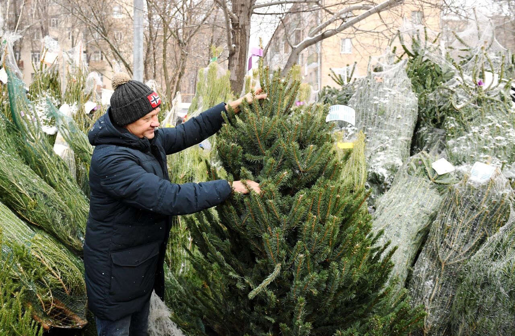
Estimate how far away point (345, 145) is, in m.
3.270
